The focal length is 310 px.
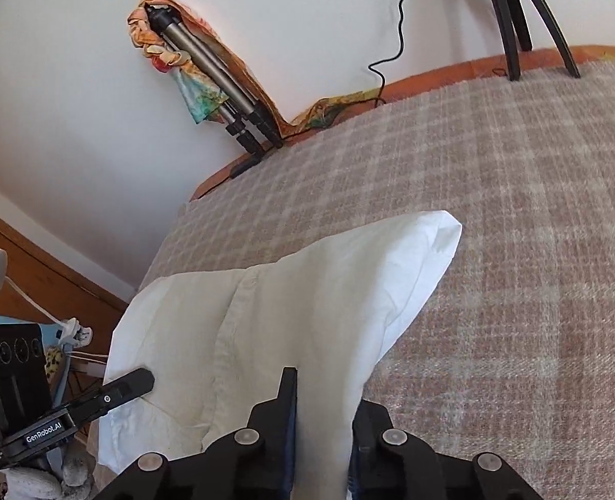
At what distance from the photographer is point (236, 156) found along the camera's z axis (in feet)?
1.981

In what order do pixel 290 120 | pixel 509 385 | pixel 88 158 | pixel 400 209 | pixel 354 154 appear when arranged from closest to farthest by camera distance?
pixel 509 385, pixel 400 209, pixel 354 154, pixel 290 120, pixel 88 158

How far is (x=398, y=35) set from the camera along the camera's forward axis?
0.328 meters

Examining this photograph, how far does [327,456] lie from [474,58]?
451 millimetres

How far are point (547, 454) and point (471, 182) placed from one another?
182 millimetres

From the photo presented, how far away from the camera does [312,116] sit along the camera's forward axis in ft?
1.455

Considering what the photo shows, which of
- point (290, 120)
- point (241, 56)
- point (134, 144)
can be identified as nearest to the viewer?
point (241, 56)

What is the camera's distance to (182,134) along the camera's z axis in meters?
0.580

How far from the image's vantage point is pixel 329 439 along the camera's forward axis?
8.6 centimetres

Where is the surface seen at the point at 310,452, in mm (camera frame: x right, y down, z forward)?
(1, 66, 87)

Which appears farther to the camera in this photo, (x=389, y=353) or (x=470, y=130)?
(x=470, y=130)

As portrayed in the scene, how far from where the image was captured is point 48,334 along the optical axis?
26.16 inches

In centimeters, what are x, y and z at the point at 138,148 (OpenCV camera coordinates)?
(-39.0, -25.0, 63.5)

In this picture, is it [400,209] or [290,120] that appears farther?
[290,120]

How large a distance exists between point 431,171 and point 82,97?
722 millimetres

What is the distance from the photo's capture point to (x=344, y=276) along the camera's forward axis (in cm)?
13.1

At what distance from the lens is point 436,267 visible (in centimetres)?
13.3

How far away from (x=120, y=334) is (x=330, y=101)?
40.7cm

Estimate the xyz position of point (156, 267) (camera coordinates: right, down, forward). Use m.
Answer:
(-0.283, 0.026, 0.544)

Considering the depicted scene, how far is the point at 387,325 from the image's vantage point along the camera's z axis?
0.122 meters

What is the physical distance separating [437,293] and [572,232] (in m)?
0.094

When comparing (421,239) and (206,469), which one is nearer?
(206,469)

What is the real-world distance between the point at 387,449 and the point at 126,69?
25.92 inches
